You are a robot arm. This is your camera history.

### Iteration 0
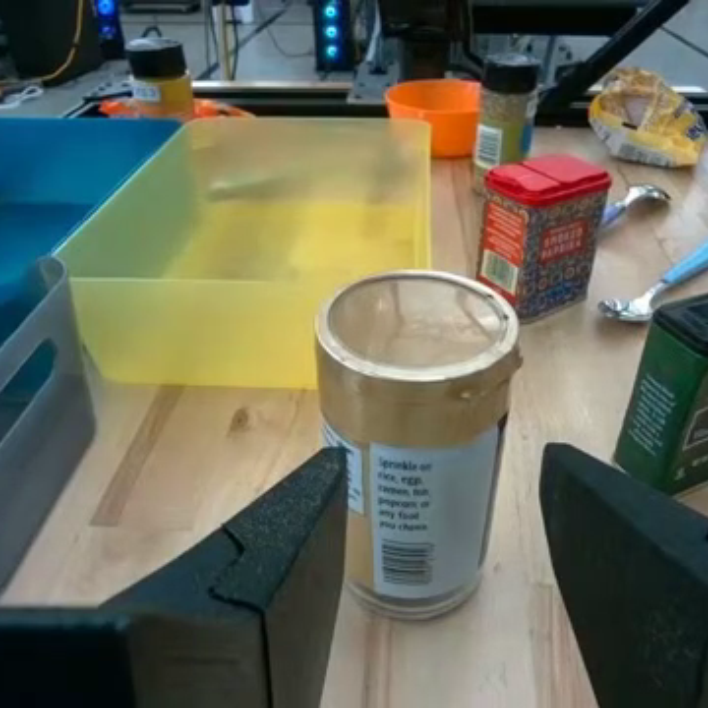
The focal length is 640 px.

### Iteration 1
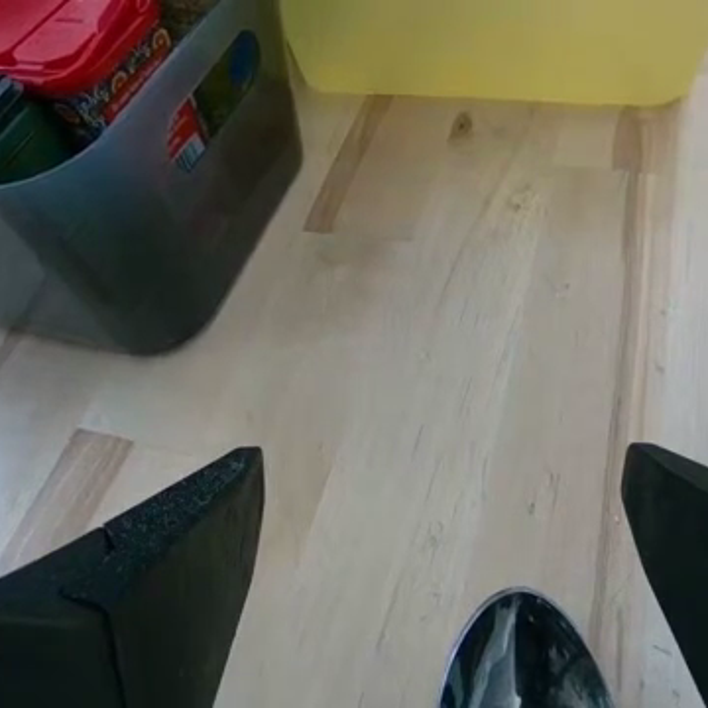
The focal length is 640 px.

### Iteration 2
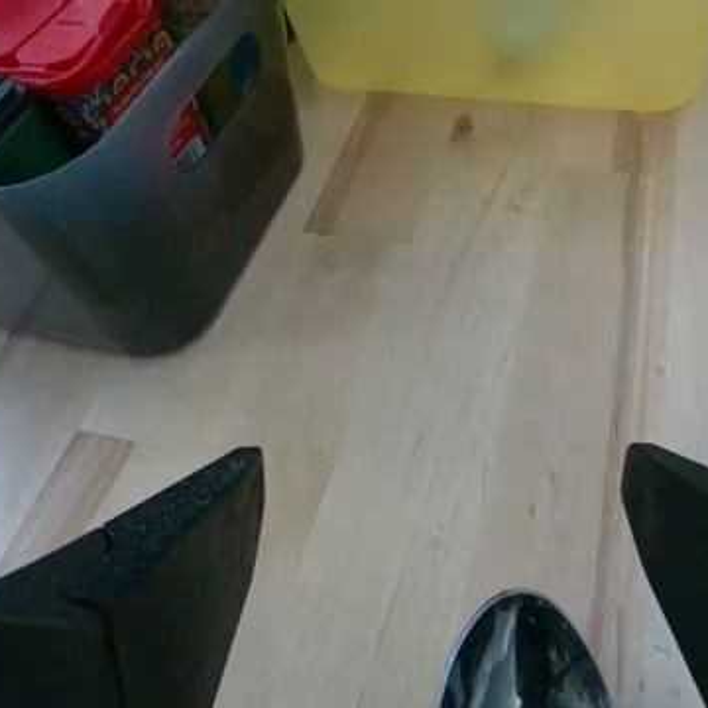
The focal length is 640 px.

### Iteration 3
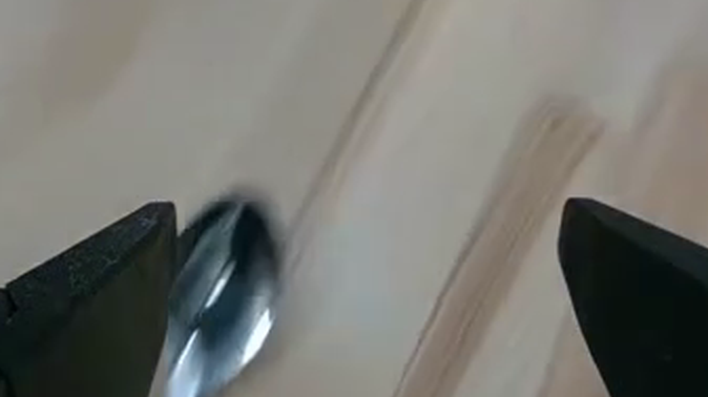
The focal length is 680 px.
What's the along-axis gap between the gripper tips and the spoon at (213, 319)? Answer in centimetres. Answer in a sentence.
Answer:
The forward distance from the fingertips along the approach axis to the spoon at (213, 319) is 7 cm.
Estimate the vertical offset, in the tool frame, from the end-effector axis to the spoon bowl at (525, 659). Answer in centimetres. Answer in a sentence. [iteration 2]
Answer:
Viewed through the wrist-mounted camera, the spoon bowl at (525, 659) is displaced vertically from the gripper's boresight by 5 cm down.
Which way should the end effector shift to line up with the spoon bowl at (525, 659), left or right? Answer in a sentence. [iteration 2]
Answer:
Relative to the gripper, the spoon bowl at (525, 659) is on the right.
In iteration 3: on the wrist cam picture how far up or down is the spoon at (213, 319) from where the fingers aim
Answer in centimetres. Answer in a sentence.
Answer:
From the hand camera's perspective, the spoon at (213, 319) is offset from the gripper centerline by 7 cm down.
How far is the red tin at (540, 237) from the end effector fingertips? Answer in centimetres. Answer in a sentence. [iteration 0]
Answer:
From the fingertips, the distance to the red tin at (540, 237) comes to 27 cm.
